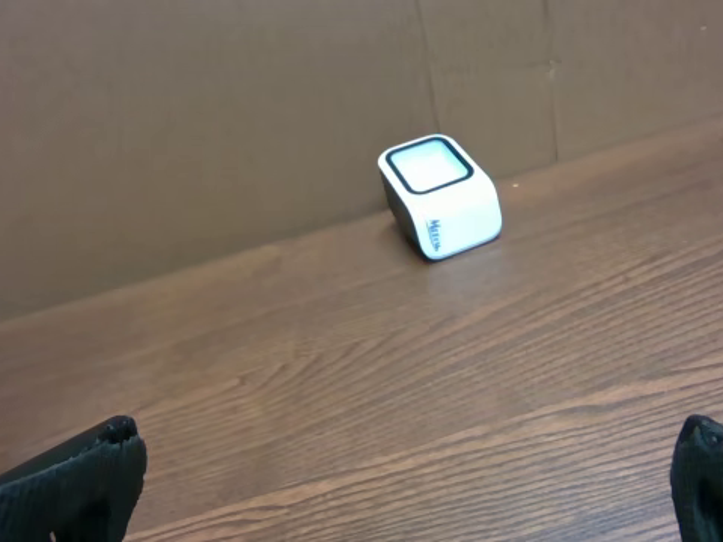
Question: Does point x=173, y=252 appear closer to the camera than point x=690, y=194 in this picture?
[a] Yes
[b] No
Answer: [b] No

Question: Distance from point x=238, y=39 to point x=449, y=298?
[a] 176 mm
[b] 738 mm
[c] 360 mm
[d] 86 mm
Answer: [c] 360 mm

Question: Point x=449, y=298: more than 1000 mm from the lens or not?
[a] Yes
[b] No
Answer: [b] No

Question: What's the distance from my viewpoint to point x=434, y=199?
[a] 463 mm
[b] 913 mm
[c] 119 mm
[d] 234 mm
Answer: [a] 463 mm

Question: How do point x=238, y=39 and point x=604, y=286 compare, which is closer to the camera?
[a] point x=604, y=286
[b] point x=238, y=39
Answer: [a] point x=604, y=286

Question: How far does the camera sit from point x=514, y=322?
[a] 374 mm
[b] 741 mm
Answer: [a] 374 mm

